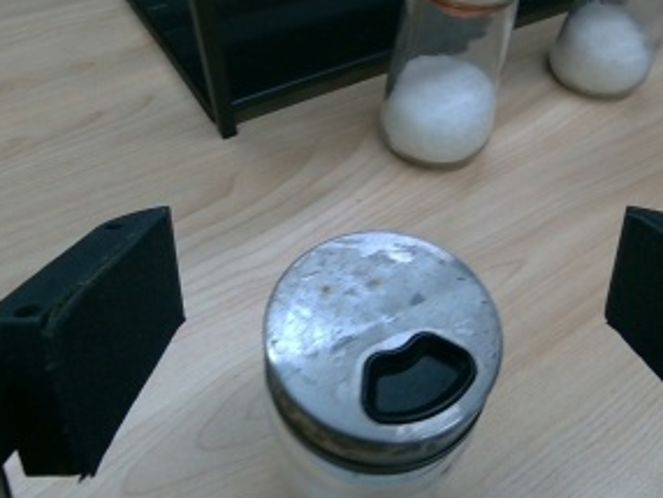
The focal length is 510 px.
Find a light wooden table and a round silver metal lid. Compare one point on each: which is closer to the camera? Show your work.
Light wooden table: pixel (3, 100), depth: about 31.3 cm
Round silver metal lid: pixel (383, 357), depth: about 10.2 cm
Compare the depths: 10.2 < 31.3
Answer: round silver metal lid
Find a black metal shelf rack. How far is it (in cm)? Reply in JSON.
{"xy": [212, 45], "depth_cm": 25.0}
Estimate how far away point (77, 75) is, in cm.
33.2
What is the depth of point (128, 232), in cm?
8.5
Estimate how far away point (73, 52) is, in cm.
35.0
